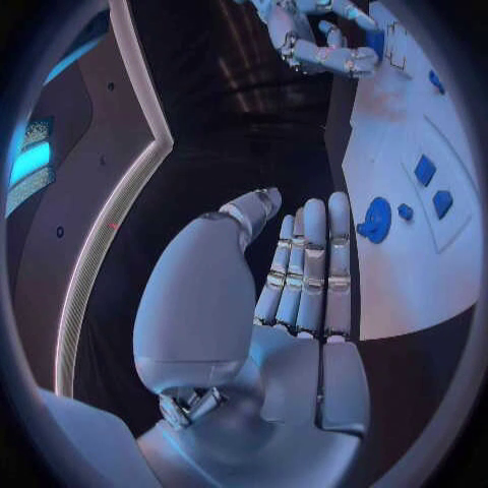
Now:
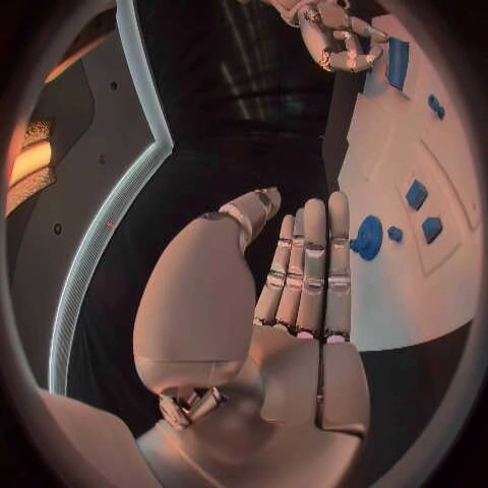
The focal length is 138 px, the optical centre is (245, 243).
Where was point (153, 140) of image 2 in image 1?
[152, 139]
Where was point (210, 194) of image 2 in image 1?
[212, 189]
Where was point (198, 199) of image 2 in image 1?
[200, 194]
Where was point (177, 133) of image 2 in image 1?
[177, 131]
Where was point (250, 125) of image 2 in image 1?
[250, 118]
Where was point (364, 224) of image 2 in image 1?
[372, 206]
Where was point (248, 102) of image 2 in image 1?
[247, 95]
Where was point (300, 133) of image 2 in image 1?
[301, 124]
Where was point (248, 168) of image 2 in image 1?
[249, 161]
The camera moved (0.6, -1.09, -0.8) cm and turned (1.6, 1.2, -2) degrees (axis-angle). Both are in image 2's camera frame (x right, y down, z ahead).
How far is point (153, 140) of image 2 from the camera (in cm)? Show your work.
In image 1: (152, 139)
Lens distortion: too large to triangulate
Depth by eye ≈ 113.5 cm
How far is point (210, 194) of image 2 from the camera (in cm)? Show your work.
In image 1: (212, 189)
Lens distortion: too large to triangulate
Depth by eye ≈ 95.2 cm
